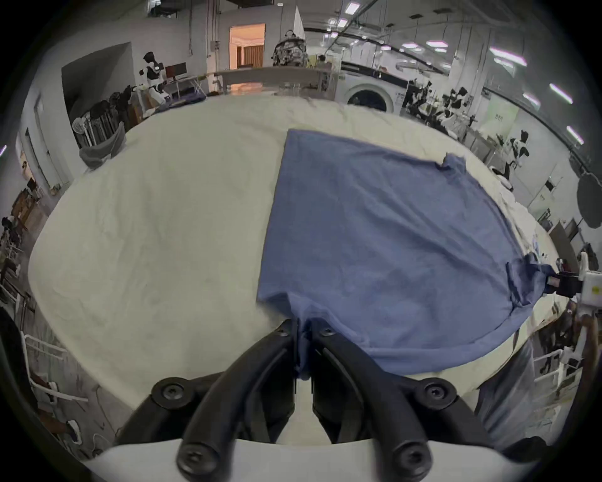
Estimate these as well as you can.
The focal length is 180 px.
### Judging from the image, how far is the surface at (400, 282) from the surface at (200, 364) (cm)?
The surface at (400, 282) and the surface at (200, 364) are 23.5 centimetres apart.

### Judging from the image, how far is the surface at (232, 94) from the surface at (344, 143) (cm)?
The surface at (232, 94) and the surface at (344, 143) are 82.6 centimetres apart.

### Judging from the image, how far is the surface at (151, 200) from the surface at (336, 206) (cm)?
The surface at (151, 200) and the surface at (336, 206) are 29.2 centimetres apart.

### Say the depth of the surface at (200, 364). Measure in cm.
From where the picture was taken, the surface at (200, 364) is about 12.5 centimetres away.

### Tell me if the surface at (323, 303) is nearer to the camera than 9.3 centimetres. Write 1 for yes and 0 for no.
0

